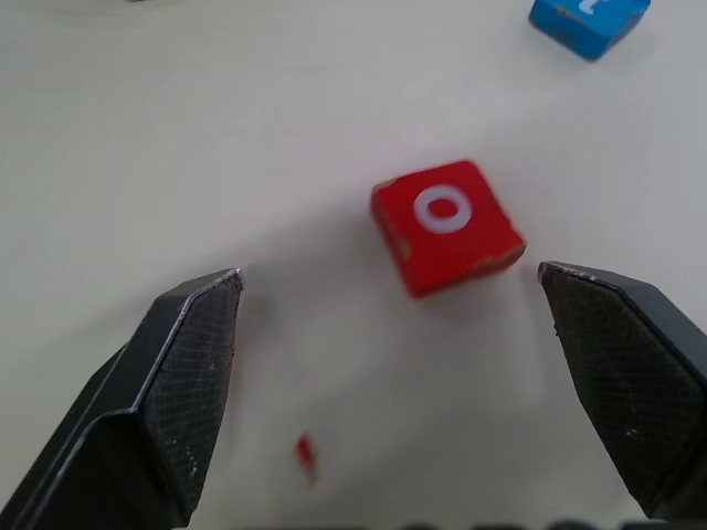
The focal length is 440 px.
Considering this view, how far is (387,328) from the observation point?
0.11 m

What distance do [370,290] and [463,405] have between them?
0.04 metres

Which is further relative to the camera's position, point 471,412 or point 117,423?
point 471,412

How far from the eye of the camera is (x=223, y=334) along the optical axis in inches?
3.46

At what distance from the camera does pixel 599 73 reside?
0.15 meters

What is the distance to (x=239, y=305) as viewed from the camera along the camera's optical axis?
0.356 ft

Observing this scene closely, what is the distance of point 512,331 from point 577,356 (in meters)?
0.02

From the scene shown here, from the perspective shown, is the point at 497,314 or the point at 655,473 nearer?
the point at 655,473

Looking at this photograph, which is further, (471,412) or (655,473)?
(471,412)

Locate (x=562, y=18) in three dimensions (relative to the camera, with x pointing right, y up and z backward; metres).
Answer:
(0.076, 0.088, -0.153)

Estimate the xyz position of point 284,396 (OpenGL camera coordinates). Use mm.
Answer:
(-14, -30, -99)

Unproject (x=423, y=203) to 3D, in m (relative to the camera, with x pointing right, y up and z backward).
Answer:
(0.020, 0.016, -0.113)

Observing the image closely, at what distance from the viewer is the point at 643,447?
6.7 cm

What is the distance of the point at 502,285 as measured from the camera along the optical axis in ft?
0.38

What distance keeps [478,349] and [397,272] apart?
2.8cm

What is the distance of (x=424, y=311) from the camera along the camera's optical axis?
11.1 centimetres

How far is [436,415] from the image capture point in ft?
0.32

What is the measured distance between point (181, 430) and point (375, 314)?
0.183 ft

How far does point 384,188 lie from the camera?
11.6 cm
